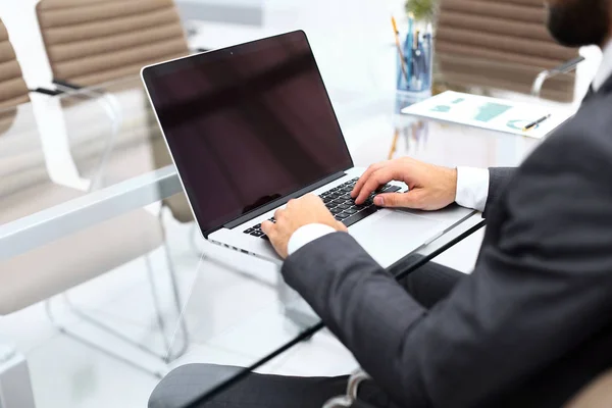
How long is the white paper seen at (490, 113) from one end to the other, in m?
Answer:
0.286 metres.
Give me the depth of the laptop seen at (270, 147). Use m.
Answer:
1.560 metres.
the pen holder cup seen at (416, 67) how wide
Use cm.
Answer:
6.5 centimetres.
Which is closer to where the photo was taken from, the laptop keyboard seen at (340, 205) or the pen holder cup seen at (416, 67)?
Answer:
The laptop keyboard.
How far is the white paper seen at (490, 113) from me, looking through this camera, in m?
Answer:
1.871 metres.
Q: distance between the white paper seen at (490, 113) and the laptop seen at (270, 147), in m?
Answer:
0.482 metres.
